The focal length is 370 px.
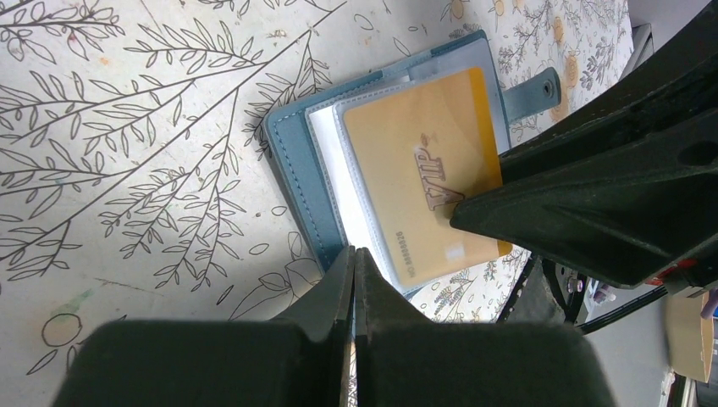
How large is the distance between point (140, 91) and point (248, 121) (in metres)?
0.03

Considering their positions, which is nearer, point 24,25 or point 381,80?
point 24,25

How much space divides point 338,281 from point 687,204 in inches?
5.00

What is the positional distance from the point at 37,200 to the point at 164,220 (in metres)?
0.03

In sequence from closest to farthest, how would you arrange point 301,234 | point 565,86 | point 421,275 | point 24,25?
point 24,25 → point 301,234 → point 421,275 → point 565,86

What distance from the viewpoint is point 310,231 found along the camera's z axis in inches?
5.45

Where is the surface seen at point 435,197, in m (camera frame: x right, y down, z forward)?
(0.031, -0.004, 0.151)

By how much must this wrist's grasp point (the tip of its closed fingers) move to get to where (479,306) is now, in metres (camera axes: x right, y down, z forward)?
(0.075, 0.042, 0.074)

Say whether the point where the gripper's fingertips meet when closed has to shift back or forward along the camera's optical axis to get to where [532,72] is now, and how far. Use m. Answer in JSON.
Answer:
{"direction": "forward", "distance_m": 0.112}

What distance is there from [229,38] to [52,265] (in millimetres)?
83

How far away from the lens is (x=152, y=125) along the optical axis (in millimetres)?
106

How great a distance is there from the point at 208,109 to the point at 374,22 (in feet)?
0.29

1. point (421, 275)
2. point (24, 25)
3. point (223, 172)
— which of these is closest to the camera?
point (24, 25)

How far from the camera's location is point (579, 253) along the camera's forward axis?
0.15m

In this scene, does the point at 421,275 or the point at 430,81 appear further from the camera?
the point at 421,275

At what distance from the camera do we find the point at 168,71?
0.354ft

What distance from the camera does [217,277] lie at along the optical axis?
12.0cm

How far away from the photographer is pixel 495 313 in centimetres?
23.7

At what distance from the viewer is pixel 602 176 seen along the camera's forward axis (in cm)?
12.2

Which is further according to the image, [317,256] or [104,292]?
[317,256]

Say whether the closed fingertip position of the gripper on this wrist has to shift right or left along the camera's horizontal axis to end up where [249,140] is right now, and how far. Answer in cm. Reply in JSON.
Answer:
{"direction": "left", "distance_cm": 3.6}

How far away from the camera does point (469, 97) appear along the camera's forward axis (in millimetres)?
137

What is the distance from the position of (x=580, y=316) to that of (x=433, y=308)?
200 mm

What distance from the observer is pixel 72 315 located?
0.10 m

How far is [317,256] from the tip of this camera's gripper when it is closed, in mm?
16

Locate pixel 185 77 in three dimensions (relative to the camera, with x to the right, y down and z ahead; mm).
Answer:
(-54, -40, 111)

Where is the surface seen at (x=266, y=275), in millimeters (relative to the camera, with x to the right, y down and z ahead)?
(-34, 24, 131)
